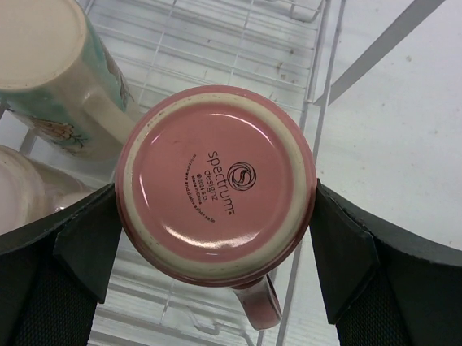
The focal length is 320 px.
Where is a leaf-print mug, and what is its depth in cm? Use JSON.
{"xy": [37, 55], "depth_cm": 17.9}
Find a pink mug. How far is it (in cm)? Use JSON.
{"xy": [215, 187], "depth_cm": 12.8}
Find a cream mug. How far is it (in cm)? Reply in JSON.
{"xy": [14, 191], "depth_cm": 18.1}
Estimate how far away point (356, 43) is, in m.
0.42
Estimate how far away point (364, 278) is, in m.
0.08
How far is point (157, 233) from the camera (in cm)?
12.4
